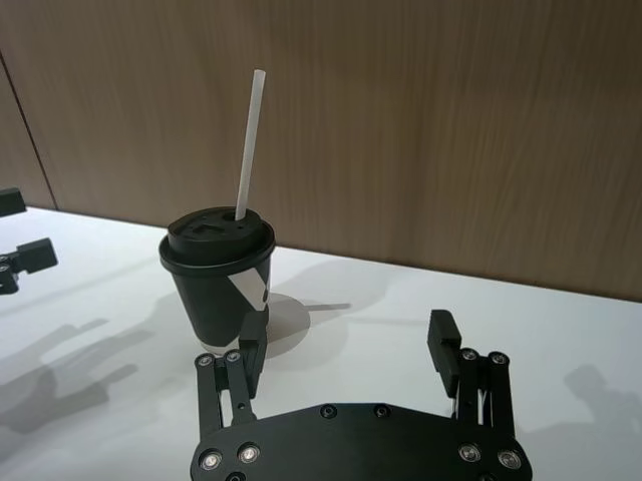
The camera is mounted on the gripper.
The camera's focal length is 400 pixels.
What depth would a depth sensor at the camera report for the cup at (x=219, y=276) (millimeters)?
290
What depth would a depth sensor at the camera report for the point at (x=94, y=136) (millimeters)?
512
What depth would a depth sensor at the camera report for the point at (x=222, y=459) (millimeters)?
101
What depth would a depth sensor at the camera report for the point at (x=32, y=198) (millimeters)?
610
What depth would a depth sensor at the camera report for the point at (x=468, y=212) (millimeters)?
395
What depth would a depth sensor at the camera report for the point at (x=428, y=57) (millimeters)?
340
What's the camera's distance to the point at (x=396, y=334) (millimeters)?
352
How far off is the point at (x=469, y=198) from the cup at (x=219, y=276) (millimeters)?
250
